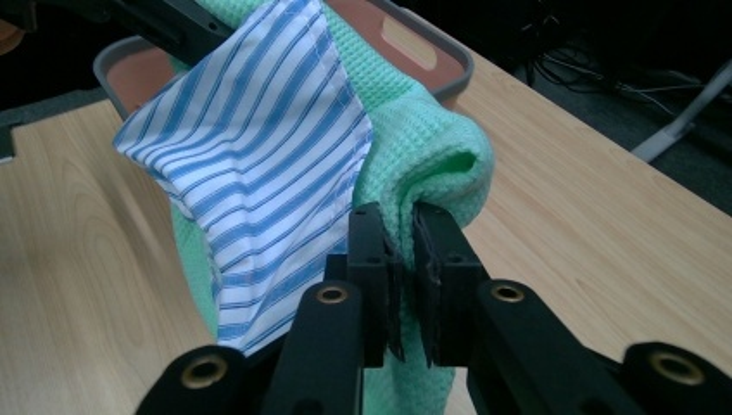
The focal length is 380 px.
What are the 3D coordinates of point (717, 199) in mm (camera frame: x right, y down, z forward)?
(1217, -25, 1289)

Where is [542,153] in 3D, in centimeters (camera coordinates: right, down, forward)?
(18.7, -5.7, 39.4)

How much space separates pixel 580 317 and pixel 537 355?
0.281m

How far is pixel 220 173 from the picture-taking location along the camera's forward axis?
12.8 centimetres

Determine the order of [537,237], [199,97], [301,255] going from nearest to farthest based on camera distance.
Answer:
[301,255] < [199,97] < [537,237]

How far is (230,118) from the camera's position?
13.4cm

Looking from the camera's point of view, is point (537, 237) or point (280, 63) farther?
point (537, 237)

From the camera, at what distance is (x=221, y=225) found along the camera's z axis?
11.5cm

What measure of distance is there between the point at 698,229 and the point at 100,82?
1.718 ft

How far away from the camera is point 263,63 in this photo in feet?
0.399

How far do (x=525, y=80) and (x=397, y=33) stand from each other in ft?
4.742

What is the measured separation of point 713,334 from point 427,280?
1.110 feet

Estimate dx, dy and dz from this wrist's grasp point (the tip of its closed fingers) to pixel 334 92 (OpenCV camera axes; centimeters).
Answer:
(-1.8, -4.2, 0.4)

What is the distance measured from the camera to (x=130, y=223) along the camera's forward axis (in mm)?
309

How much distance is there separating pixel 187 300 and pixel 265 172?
192mm

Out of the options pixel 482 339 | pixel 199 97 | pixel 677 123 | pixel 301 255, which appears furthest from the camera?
pixel 677 123

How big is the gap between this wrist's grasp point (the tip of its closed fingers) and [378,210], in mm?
19

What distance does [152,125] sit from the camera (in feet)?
0.433

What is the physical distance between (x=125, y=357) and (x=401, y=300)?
24.3 cm

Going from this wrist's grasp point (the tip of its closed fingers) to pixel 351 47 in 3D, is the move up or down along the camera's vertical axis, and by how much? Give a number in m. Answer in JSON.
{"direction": "up", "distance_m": 0.061}

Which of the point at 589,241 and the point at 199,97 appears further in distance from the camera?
the point at 589,241

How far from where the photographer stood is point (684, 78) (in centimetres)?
160.6

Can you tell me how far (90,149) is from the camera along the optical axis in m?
0.355

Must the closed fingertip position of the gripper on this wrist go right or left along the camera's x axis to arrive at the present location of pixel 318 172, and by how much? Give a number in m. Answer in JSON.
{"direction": "left", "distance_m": 0.023}

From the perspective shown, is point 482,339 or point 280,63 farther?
point 280,63

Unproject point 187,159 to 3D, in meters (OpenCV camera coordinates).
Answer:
(-0.061, -0.016, 0.129)

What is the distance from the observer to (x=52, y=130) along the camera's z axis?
0.366 metres
